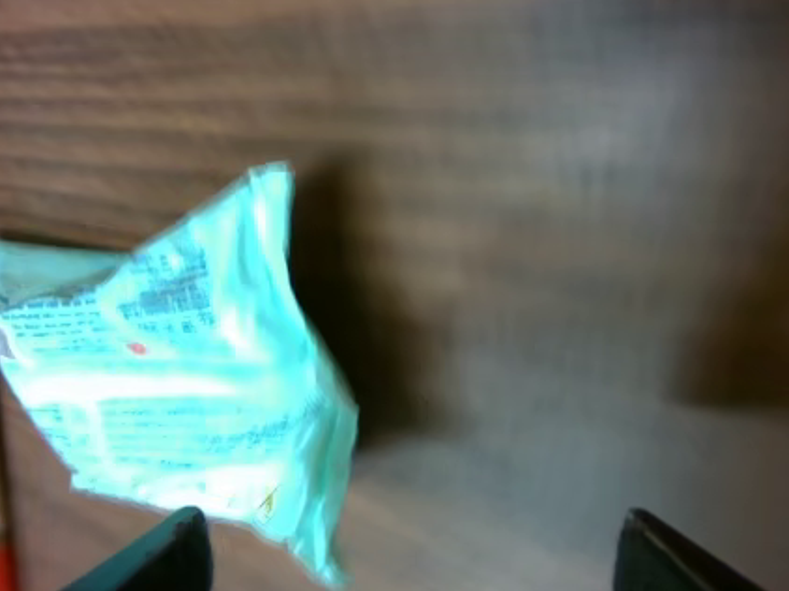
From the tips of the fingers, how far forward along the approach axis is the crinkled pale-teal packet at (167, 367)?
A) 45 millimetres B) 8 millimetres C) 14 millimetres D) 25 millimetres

A

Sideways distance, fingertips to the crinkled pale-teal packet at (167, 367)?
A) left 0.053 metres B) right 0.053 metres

A

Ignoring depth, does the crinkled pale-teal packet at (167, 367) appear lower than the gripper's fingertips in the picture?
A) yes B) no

B

